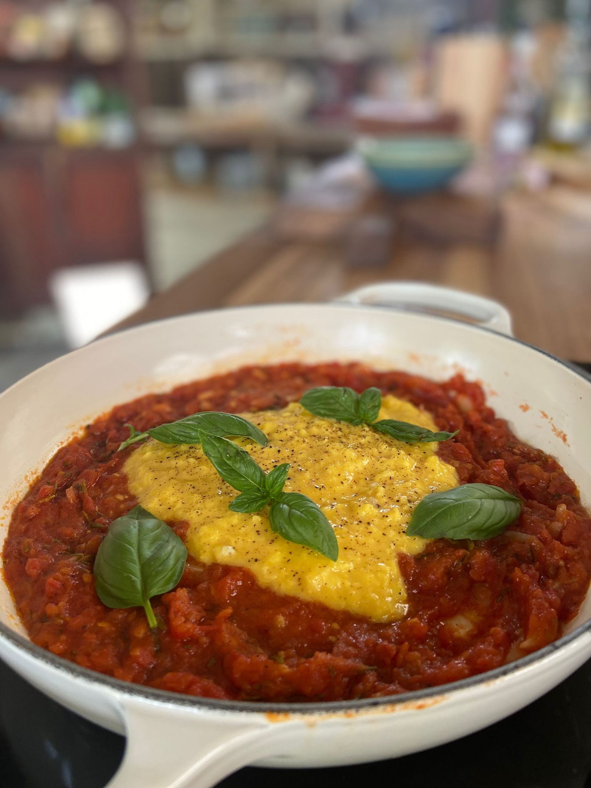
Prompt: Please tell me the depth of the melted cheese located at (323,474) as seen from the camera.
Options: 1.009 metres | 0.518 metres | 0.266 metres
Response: 0.518 metres

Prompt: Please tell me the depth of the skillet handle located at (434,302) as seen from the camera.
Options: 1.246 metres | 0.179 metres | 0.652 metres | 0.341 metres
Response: 0.652 metres

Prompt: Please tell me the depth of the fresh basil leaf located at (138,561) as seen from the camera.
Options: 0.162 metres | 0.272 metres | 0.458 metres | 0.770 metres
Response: 0.458 metres

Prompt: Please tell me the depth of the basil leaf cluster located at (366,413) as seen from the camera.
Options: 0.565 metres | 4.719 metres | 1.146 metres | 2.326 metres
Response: 0.565 metres

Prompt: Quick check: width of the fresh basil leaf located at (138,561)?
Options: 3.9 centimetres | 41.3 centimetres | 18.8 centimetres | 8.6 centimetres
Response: 3.9 centimetres

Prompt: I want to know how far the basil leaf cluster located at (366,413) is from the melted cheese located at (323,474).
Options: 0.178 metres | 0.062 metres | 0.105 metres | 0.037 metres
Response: 0.062 metres

